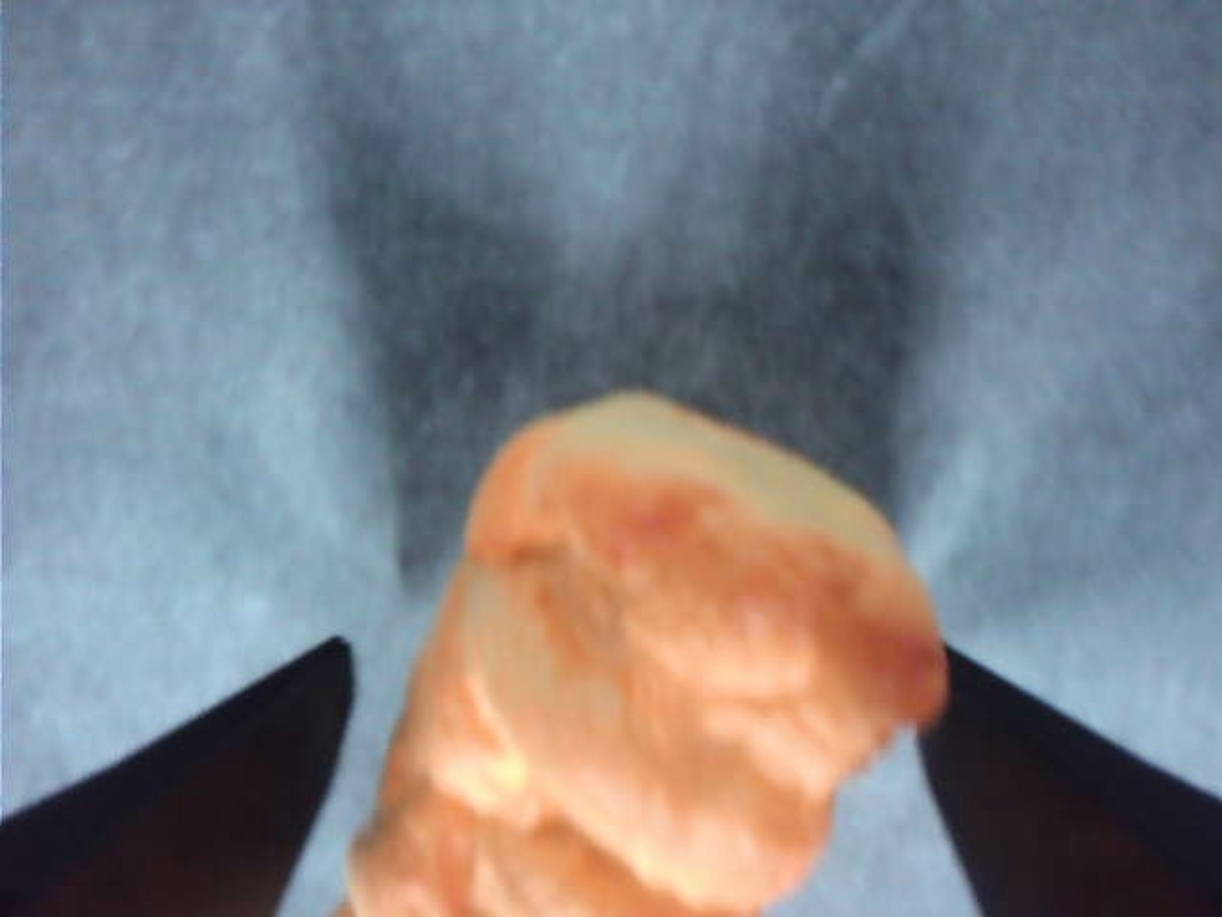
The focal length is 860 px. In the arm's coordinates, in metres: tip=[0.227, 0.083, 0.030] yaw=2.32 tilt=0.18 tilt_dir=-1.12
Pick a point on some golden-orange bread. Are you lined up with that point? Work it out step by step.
Golden-orange bread: at (684, 635)
Going straight down, the gripper lands at: (633, 662)
Error right in the image ~ 0.010 m
Error up in the image ~ 0.024 m
Image right, in the arm's axes = (cos(yaw), sin(yaw)) = (cos(2.32), sin(2.32)) = (-0.681, 0.732)
Image up, in the arm's axes = (-sin(yaw), cos(yaw)) = (-0.732, -0.681)
Move = error right * image right + error up * image up = 0.010 * (-0.681, 0.732) + 0.024 * (-0.732, -0.681) = (-0.024, -0.009) m
New position = tip + move = (0.227, 0.083) + (-0.024, -0.009) = (0.203, 0.074) m
Length of the move = sqrt((-0.024)**2 + (-0.009)**2) = 0.026 m
Lined up (within 0.02 m)? 0.026 >= 0.02, so no
